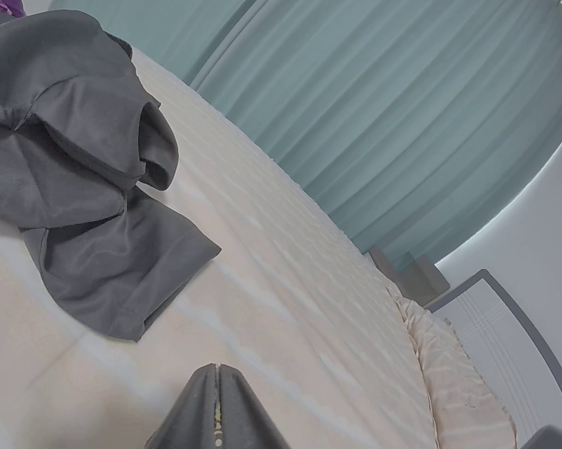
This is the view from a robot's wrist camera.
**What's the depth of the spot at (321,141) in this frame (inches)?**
About 49.5 in.

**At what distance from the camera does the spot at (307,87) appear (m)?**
About 1.160 m.

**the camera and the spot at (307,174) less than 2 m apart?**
Yes.

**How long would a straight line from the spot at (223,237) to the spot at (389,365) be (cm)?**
About 44.2 cm.

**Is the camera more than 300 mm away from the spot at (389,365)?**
Yes.

